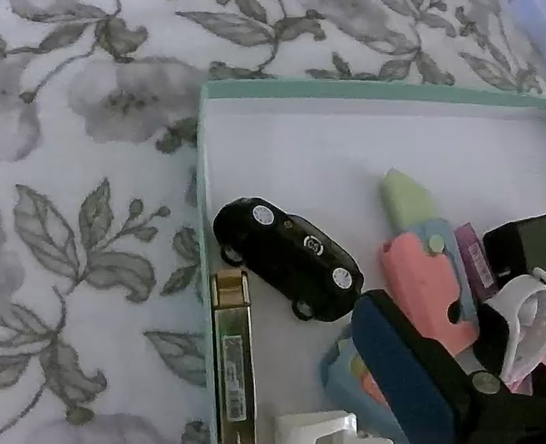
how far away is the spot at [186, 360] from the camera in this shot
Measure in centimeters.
18.9 cm
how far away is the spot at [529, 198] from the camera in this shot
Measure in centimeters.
26.5 cm
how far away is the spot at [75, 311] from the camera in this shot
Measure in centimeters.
18.1 cm
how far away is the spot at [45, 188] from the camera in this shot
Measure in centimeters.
19.2 cm
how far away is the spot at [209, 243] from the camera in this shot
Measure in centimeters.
20.1 cm
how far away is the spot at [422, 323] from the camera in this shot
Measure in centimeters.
20.0 cm
